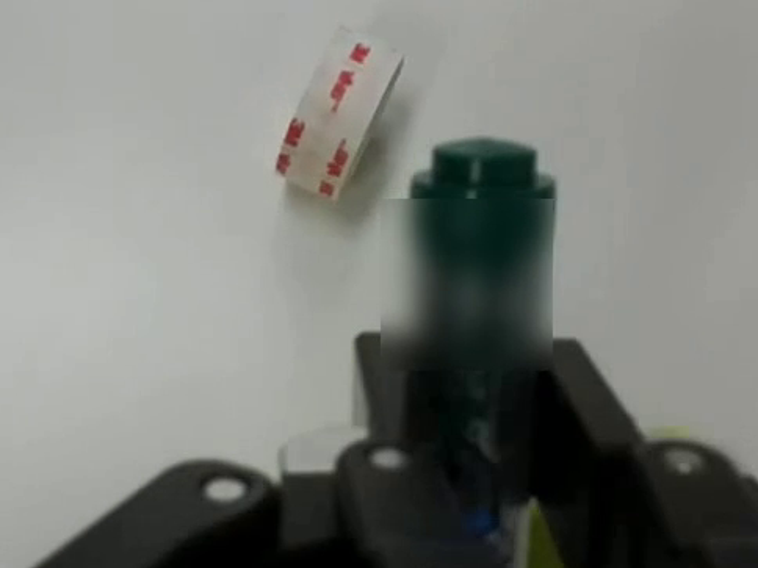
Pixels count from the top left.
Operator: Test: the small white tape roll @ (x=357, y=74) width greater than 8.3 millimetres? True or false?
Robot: True
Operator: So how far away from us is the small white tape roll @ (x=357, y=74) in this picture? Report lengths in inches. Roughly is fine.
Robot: 11 inches
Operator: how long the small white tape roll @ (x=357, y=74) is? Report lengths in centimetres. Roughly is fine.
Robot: 4 centimetres
